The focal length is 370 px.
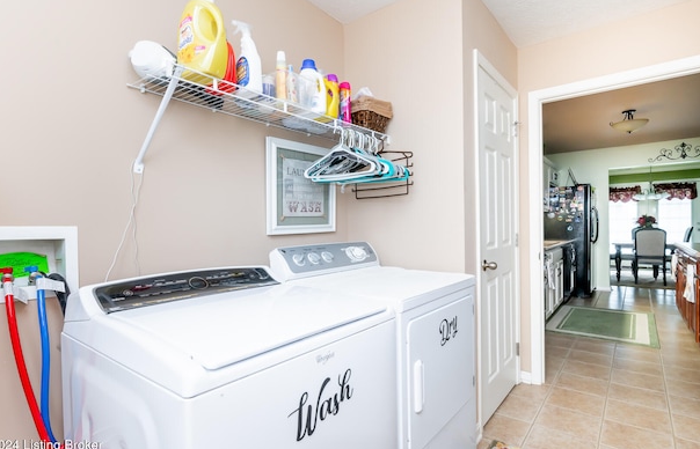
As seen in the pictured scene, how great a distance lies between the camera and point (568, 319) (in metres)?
4.26

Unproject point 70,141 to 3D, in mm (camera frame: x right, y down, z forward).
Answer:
(-846, -250, 1117)

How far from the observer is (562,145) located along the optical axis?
5.67 m

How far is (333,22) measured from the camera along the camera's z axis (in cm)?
216

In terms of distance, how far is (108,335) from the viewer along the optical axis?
2.76ft

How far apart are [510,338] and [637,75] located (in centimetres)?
178

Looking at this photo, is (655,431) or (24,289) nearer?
(24,289)

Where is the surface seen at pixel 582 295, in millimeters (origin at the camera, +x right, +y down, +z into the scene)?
(3495, 1074, 5558)

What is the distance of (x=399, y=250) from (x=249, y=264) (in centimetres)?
82

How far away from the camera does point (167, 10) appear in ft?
4.45

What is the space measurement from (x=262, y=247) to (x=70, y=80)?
0.90 metres

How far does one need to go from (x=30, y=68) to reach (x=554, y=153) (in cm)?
690

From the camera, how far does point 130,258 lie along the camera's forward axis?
1.24 meters

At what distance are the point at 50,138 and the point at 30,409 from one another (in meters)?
0.75

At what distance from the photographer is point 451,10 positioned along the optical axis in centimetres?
181

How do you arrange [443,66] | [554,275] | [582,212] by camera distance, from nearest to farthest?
[443,66] < [554,275] < [582,212]

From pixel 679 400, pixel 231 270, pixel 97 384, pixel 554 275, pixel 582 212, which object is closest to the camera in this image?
pixel 97 384

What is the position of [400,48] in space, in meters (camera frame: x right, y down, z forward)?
(0.27, -0.96, 2.01)

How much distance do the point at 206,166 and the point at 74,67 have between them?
1.64 ft

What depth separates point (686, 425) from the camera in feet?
6.71

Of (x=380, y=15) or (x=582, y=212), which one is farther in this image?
(x=582, y=212)

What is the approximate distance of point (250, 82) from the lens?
1302 millimetres

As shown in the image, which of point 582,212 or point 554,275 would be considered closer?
point 554,275
